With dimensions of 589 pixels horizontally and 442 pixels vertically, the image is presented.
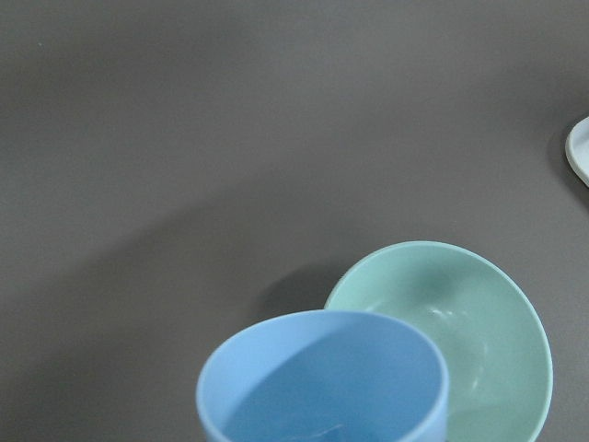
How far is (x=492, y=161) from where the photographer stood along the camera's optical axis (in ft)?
1.163

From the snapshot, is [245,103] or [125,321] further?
[245,103]

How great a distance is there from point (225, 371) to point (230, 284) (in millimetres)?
157

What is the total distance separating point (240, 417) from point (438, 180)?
25.7 cm

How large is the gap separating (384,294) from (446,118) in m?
0.171

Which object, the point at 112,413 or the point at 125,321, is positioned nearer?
the point at 112,413

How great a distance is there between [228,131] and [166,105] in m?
0.058

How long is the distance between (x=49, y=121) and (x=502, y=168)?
37.3 cm

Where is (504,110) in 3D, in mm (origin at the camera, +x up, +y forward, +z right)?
(98, 374, 183)

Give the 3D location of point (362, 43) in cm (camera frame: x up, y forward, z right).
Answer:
(16.5, 39.4, 6.2)

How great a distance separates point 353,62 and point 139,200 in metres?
0.221

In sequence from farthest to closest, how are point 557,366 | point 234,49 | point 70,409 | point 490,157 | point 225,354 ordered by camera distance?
point 234,49 → point 490,157 → point 557,366 → point 70,409 → point 225,354

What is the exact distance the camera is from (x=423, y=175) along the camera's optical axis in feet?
1.138

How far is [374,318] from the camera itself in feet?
0.539

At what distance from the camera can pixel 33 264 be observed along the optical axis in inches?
12.04

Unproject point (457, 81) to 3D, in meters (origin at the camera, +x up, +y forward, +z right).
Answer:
(0.127, 0.383, 0.146)

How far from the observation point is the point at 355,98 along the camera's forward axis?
371 millimetres

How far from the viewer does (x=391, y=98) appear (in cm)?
37.2

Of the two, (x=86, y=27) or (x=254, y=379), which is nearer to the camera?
(x=254, y=379)

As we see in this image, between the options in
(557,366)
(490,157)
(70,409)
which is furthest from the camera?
(490,157)

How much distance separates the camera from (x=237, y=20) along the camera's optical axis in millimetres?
397

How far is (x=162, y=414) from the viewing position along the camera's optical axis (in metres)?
0.275

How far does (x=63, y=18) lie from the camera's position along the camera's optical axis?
0.388m
